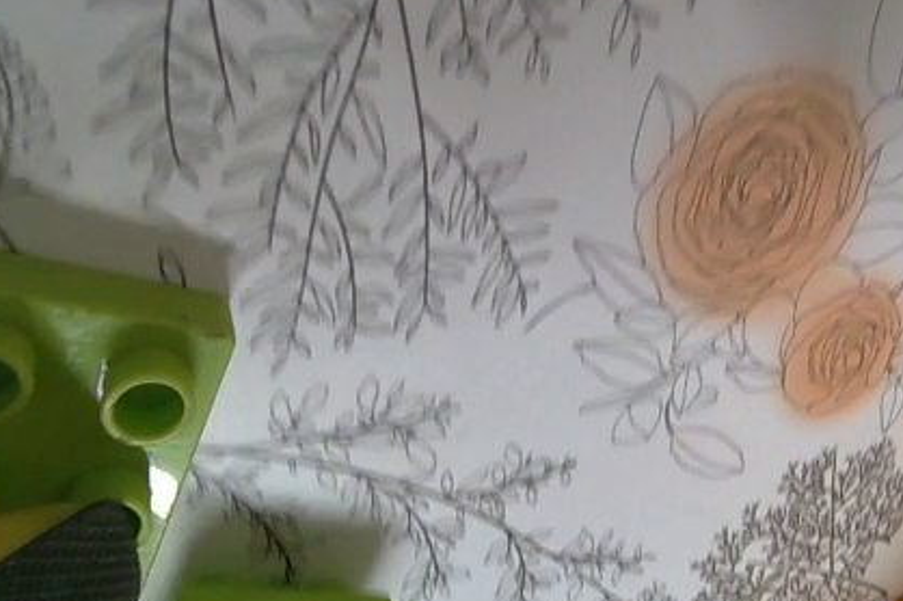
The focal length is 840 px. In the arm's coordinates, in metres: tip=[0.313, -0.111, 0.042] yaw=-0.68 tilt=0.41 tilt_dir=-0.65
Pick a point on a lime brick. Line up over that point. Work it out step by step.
Lime brick: pixel (42, 388)
Going straight down, the gripper lands at: (428, 381)
Offset right in the image ≈ -0.045 m
Offset up in the image ≈ 0.018 m
Image right, in the arm's axes = (cos(yaw), sin(yaw)) = (cos(-0.68), sin(-0.68)) = (0.778, -0.629)
Image up, in the arm's axes = (-sin(yaw), cos(yaw)) = (0.629, 0.778)
Move = offset right × image right + offset up × image up = -0.045 × (0.778, -0.629) + 0.018 × (0.629, 0.778) = (-0.024, 0.042) m
Target = tip + move = (0.313, -0.111) + (-0.024, 0.042) = (0.289, -0.069) m
Length of the move = √((-0.024)² + 0.042²) = 0.048 m
Lined up already (within 0.02 m)? 0.048 ≥ 0.02, so no
